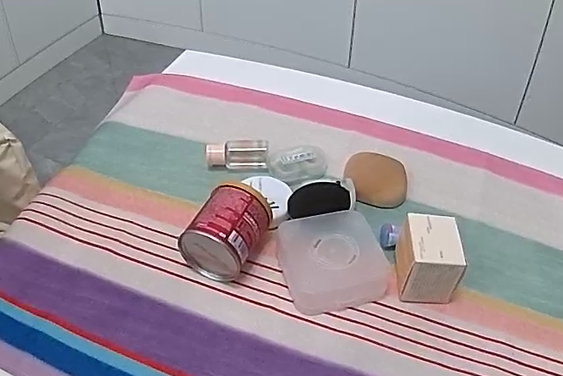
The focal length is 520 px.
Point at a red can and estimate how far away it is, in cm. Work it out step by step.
Pixel: (223, 230)
Opposite edges: (199, 272), (256, 191)
Apparent size = √((256 − 199)² + (272 − 191)²) = 99 px
Real size ≈ 8.0 cm
Depth = focal length × real size / apparent size = 520 × 8.0 / 99 = 42.0 cm
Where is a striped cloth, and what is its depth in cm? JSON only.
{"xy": [234, 349], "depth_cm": 38.9}
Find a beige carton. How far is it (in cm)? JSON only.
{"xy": [430, 257], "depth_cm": 37.4}
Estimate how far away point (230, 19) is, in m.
1.413
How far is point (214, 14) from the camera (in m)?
1.428
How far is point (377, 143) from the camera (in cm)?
54.0
